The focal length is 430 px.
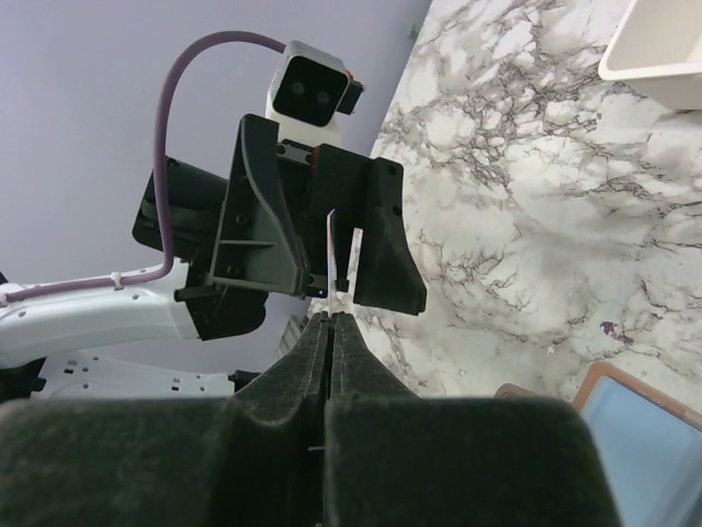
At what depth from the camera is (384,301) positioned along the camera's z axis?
0.799 feet

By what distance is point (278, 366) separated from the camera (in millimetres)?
97

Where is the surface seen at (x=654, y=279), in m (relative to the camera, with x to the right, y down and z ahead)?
(0.193, 0.008, 0.273)

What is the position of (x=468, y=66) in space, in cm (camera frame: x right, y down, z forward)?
(14.6, -25.5, 54.5)

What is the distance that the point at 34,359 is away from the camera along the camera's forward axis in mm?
379

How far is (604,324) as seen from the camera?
0.961 feet

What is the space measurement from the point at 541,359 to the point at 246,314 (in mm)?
246

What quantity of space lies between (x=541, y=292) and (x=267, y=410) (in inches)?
12.73

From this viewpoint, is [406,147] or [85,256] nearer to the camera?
[406,147]

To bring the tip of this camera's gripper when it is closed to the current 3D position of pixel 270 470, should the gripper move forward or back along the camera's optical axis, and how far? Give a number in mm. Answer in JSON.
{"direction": "back", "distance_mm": 99}

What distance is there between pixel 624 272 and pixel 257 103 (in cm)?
60.2

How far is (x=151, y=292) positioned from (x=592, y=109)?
402mm

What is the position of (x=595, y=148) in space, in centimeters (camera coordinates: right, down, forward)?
(19.3, -9.4, 34.2)

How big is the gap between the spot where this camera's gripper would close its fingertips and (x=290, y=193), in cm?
14.8

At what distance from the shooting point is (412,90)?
66.7 cm

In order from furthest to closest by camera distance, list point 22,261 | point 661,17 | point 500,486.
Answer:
point 22,261
point 661,17
point 500,486

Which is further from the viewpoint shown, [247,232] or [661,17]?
[661,17]

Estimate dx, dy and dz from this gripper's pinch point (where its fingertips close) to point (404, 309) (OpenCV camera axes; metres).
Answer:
(0.032, 0.003, 0.079)

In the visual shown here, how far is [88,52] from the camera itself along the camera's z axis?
0.606m

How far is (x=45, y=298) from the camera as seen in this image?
36.6cm

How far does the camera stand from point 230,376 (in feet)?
1.693

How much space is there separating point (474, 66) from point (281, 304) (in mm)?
523

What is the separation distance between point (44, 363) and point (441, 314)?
1.301 ft

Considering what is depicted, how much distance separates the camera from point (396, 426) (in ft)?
0.103

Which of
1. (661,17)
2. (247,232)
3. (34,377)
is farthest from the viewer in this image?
(34,377)

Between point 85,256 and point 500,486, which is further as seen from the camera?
point 85,256

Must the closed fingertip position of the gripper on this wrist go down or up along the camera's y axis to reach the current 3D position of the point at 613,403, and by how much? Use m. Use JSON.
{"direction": "down", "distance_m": 0.065}
